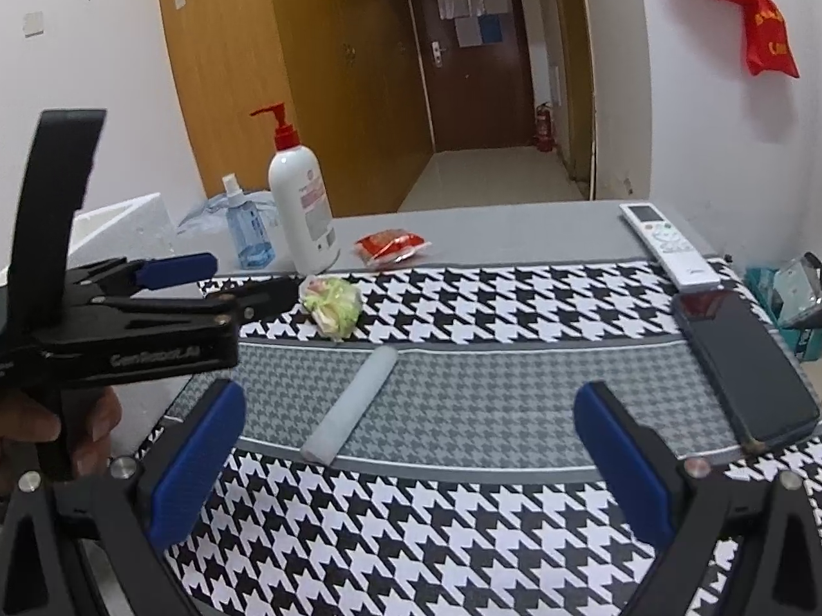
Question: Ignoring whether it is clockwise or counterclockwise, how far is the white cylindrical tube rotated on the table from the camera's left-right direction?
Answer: roughly 64 deg

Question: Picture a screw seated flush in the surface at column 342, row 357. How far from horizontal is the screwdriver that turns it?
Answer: roughly 90 deg

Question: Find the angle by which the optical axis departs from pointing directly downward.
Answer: roughly 55 deg

